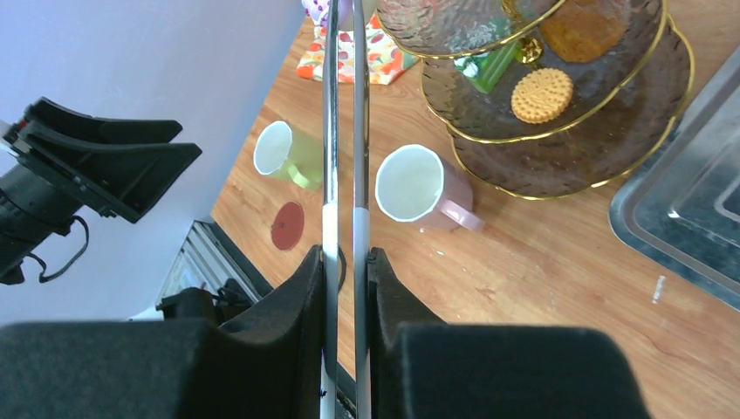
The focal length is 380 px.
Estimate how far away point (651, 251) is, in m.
0.34
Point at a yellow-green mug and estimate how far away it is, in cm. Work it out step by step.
Location: (289, 154)
Endpoints: (283, 179), (299, 130)
Apparent span = sqrt((299 - 283)**2 + (179 - 130)**2) = 52 px
Actual span ~ 7.4 cm
Distance = focal length * actual span / apparent span = 380 * 7.4 / 52 = 54.1 cm
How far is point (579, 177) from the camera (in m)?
0.39
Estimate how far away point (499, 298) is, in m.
0.42
